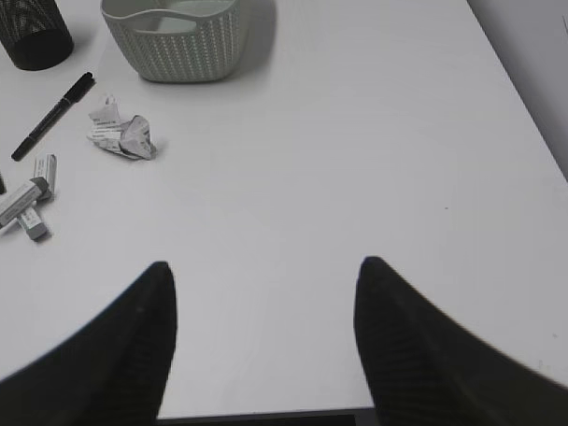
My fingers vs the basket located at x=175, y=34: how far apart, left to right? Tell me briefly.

From here, 8.6 cm to the left.

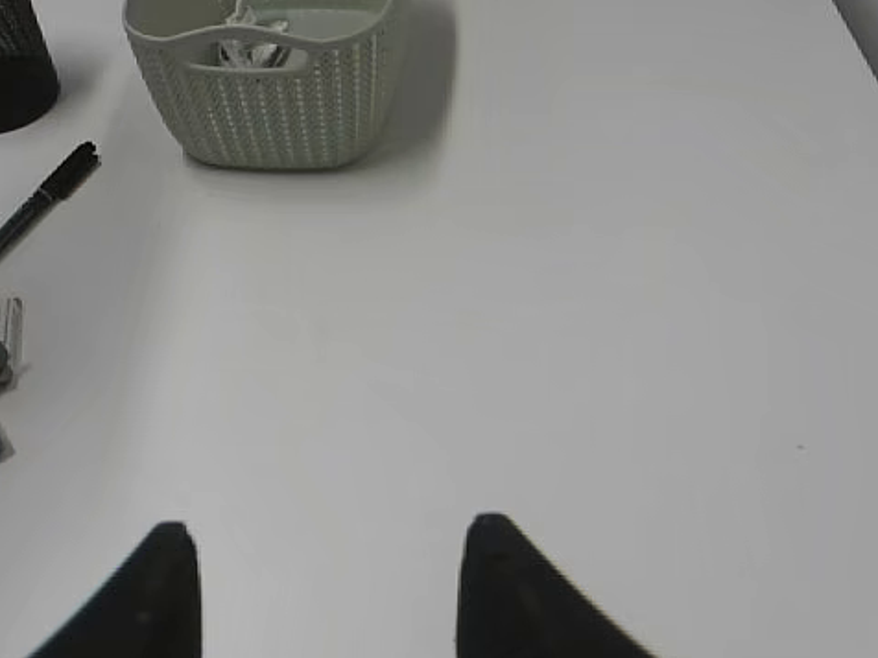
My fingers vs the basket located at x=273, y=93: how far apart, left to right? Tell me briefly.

From here, 2.3 cm to the left.

